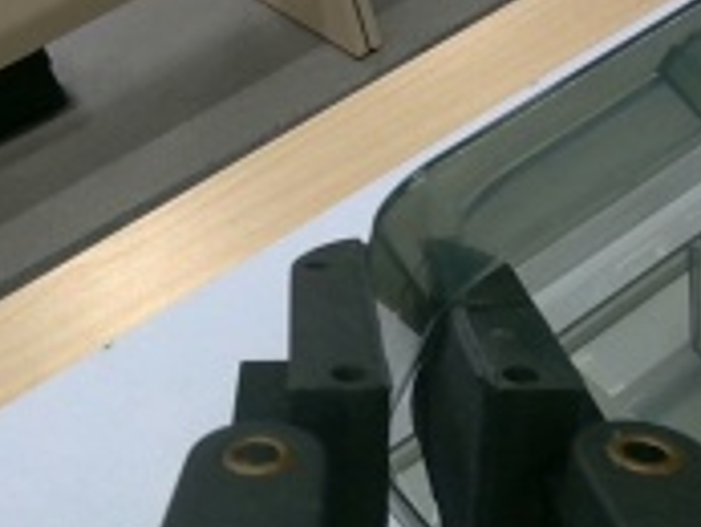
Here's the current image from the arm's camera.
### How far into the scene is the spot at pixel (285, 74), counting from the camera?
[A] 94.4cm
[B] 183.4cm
B

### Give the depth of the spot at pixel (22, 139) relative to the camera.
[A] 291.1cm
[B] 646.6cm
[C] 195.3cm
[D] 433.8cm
C

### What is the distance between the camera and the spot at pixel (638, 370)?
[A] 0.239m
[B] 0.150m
A

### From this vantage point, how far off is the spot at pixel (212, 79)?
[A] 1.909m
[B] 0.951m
A

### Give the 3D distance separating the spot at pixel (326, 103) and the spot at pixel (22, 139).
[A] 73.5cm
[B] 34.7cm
A

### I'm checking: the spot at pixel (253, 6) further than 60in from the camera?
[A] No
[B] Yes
B

